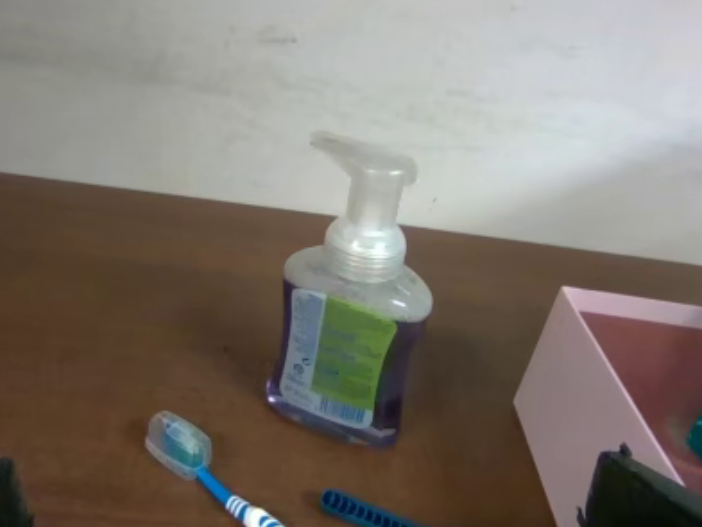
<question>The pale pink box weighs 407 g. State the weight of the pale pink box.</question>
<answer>407 g</answer>
<question>Estimate depth: the plain white wall at (x=59, y=47). Measure in centimetres.</question>
<answer>55</answer>
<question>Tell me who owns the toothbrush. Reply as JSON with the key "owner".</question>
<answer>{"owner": "can't tell from the photo"}</answer>
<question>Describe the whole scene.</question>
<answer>A pump bottle of purple liquid stands on a brown wooden surface in front of a pale wall. A blue and white toothbrush with a clear head cover and a blue plastic item lie in the foreground. A pale pink open box is at the right, and dark gripper tips show at the lower edges.</answer>
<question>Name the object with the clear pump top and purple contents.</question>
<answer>A soap pump bottle</answer>
